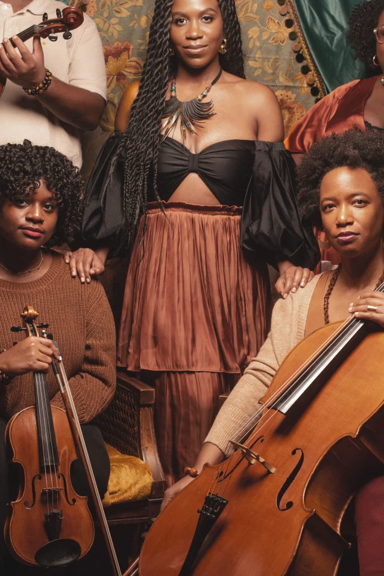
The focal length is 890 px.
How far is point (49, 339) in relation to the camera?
2.12 meters

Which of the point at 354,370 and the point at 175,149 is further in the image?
the point at 175,149

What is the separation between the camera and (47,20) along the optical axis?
262 cm

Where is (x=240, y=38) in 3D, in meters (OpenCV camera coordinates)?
(0.16, -0.82, 2.98)

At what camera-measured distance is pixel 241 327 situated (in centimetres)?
273

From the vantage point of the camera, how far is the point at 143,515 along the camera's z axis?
242cm

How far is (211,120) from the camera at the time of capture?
274cm

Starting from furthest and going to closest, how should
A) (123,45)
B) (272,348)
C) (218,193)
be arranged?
1. (123,45)
2. (218,193)
3. (272,348)

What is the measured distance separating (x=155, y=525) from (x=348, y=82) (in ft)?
6.40

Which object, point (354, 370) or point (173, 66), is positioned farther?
point (173, 66)

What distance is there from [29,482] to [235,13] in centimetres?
164

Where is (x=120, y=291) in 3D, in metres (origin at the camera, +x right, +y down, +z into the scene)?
(-0.26, 0.01, 3.29)

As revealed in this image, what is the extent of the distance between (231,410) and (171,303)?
581 millimetres

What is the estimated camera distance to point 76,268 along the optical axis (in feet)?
8.35

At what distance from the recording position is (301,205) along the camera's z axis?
2.41 metres

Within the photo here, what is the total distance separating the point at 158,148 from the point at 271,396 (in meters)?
1.06

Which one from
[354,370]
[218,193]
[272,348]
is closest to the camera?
[354,370]

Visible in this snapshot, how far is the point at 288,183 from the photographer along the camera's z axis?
2699 mm

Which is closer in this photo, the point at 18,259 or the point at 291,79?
the point at 18,259

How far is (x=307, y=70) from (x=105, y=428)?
1548 mm

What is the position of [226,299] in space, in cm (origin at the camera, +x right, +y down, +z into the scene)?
(10, 4, 271)

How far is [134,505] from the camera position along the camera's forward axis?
7.88 feet

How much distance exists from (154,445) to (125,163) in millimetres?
858
